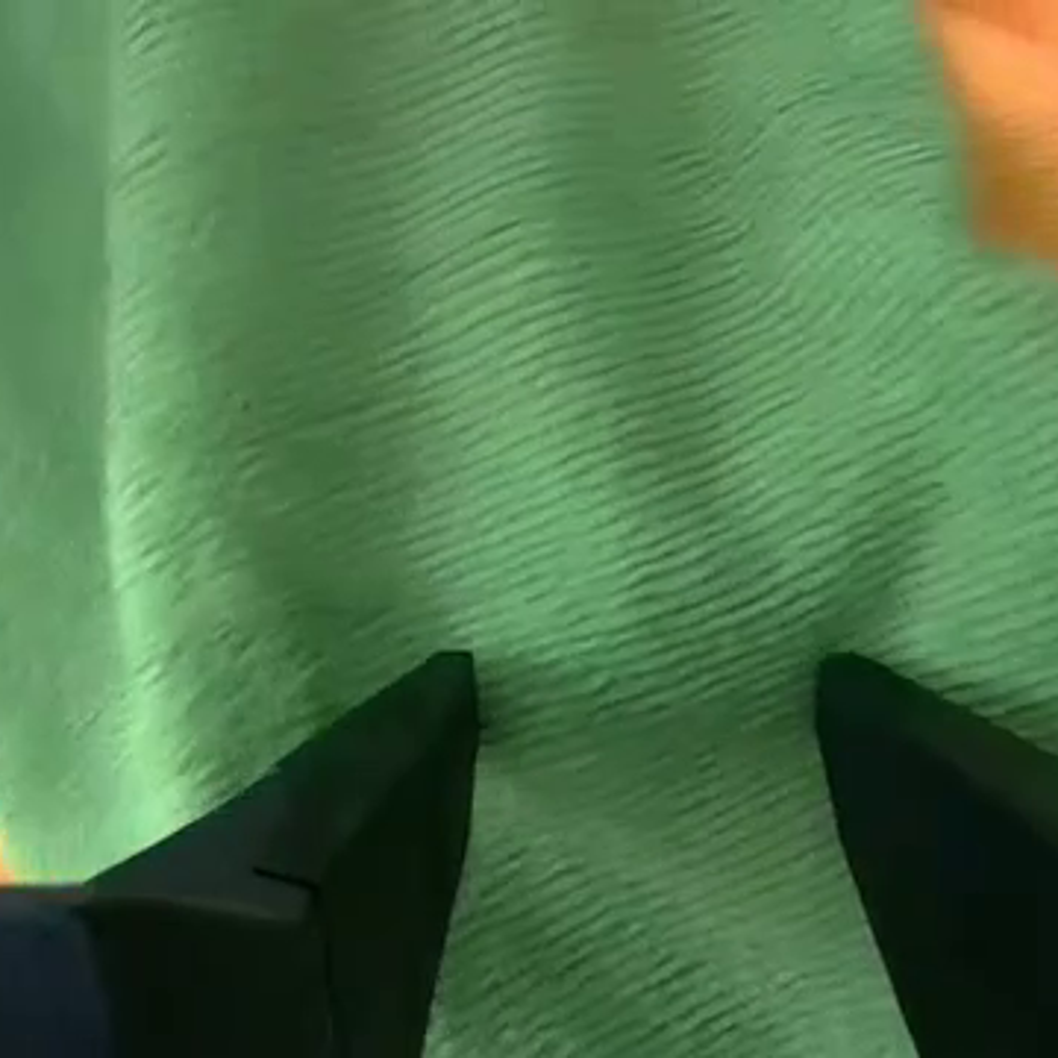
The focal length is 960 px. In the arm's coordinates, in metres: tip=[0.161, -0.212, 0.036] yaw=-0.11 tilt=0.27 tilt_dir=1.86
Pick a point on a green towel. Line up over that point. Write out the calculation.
Green towel: pixel (509, 442)
Going straight down, the gripper lands at: (661, 702)
Offset right in the image: about -0.016 m
Offset up in the image: about 0.030 m
Image right, in the arm's axes = (cos(yaw), sin(yaw)) = (cos(-0.11), sin(-0.11)) = (0.994, -0.110)
Image up, in the arm's axes = (-sin(yaw), cos(yaw)) = (0.110, 0.994)
Move = offset right * image right + offset up * image up = -0.016 * (0.994, -0.110) + 0.030 * (0.110, 0.994) = (-0.013, 0.032) m
New position = tip + move = (0.161, -0.212) + (-0.013, 0.032) = (0.148, -0.180) m
Distance to move = sqrt((-0.013)^2 + 0.032^2) = 0.035 m
Lined up before moving (within 0.02 m)? 0.035 >= 0.02, so no
